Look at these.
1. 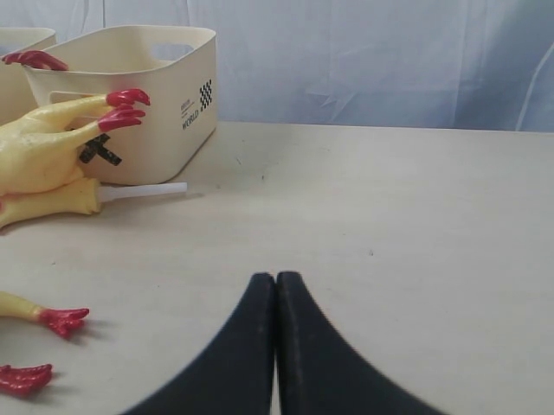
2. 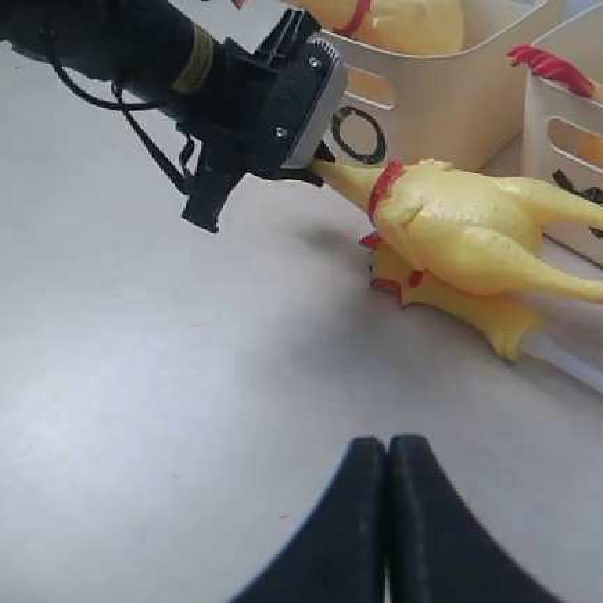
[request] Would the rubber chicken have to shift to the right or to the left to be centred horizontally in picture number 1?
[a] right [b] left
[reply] a
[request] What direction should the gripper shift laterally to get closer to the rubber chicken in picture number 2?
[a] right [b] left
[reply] a
